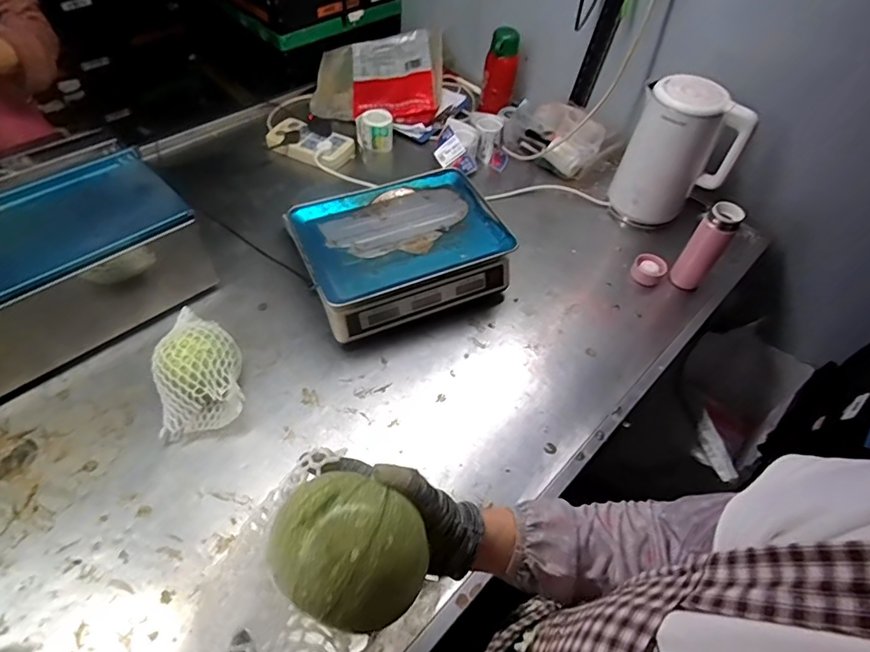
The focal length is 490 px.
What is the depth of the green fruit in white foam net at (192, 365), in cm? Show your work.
Endpoints: (185, 306), (185, 436)
True span ≈ 18.5 cm
Span in pixels = 436 - 306 = 130 px
Distance = focal length · true span / span in pixels = 490 · 18.5 / 130 = 69.7 cm
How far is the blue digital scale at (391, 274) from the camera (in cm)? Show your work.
Endpoints: (314, 288), (504, 224)
True span ≈ 34.8 cm
Span in pixels = √((504 - 314)² + (288 - 224)²) = 200 px
Distance = focal length · true span / span in pixels = 490 · 34.8 / 200 = 85.3 cm
